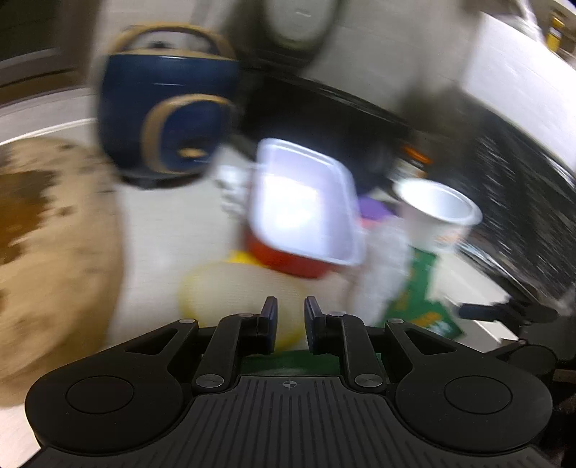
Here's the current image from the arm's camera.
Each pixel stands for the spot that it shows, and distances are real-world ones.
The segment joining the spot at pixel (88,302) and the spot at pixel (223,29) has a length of 0.543 metres.
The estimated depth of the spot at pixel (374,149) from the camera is 0.387 metres.
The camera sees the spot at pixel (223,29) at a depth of 0.416 metres.
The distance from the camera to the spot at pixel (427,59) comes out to 0.467 metres.
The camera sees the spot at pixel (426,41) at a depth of 0.444 metres.
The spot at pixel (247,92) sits 0.447 metres from the camera.
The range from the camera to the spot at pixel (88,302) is 0.141 metres.
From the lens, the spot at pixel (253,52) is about 0.425 metres away.
